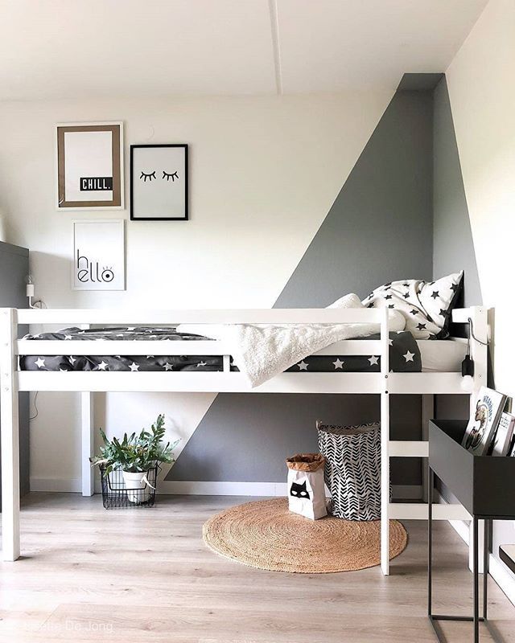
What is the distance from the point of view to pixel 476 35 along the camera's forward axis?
2500 mm

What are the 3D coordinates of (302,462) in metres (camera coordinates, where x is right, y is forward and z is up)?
(0.22, 2.87, -0.68)

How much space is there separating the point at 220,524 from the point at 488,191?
6.25ft

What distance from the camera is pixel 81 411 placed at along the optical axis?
3422mm

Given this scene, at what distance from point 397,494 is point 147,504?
4.45 ft

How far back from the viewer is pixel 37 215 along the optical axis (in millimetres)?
3420

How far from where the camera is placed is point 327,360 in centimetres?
238

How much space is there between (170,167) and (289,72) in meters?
0.83

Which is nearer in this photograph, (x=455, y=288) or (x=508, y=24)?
(x=508, y=24)

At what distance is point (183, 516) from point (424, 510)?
1.24 meters

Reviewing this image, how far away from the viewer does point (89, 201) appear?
339 centimetres

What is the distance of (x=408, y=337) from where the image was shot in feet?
7.82

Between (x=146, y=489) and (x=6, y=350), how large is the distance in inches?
44.9

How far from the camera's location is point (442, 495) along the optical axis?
301 cm

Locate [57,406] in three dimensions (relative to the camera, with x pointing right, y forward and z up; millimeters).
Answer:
(-1156, 3449, -491)

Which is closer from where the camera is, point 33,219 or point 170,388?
point 170,388

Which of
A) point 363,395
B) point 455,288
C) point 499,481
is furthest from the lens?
point 363,395

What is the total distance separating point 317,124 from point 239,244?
2.61 feet

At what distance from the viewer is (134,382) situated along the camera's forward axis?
2443 millimetres

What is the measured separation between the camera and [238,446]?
132 inches

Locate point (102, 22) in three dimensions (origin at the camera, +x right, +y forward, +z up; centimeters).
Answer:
(-65, 251, 126)

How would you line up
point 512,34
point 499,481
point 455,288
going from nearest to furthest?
1. point 499,481
2. point 512,34
3. point 455,288

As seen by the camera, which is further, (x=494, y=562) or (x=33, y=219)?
(x=33, y=219)
